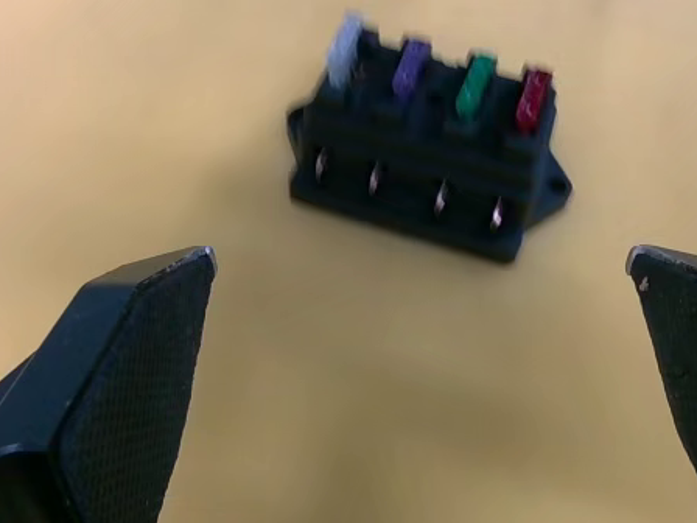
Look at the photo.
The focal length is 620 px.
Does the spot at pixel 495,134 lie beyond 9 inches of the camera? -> No
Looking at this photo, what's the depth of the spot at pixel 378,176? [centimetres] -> 15.2
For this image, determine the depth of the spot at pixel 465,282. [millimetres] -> 152
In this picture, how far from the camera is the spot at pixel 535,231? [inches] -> 6.3
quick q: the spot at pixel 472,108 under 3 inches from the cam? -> No
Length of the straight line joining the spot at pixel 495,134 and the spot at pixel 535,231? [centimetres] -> 3.2
